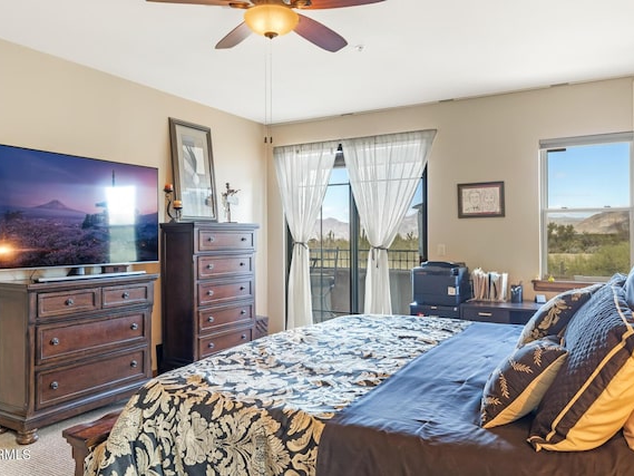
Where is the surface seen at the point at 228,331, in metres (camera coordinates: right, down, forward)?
(-0.82, 0.87, 4.47)

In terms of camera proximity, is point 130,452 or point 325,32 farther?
point 325,32

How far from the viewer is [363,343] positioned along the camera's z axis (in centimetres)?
252

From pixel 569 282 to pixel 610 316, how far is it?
3.13 m

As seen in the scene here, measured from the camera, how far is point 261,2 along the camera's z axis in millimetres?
2321

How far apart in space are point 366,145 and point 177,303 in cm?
257

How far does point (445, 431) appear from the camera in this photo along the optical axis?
142 cm

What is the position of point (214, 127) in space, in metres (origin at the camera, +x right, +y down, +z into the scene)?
(-1.08, -1.17, 5.06)

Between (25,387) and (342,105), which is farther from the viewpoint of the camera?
(342,105)

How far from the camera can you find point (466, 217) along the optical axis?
15.5 ft

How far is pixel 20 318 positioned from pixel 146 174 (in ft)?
4.96

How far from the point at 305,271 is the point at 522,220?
7.74 feet

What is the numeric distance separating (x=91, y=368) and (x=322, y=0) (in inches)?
110

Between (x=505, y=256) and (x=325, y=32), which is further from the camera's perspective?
(x=505, y=256)

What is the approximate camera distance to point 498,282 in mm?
4373

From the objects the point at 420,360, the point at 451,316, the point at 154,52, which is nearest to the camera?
the point at 420,360

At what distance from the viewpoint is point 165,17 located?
2962 mm

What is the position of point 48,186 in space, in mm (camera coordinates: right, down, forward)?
(-1859, -355, 3292)

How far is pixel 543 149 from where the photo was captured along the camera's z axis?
14.6 feet

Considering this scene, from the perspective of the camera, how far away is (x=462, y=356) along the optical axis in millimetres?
2258

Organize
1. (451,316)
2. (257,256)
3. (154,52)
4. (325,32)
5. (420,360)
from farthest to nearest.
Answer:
1. (257,256)
2. (451,316)
3. (154,52)
4. (325,32)
5. (420,360)

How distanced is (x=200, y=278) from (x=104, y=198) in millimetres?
1037

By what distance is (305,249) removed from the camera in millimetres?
5596
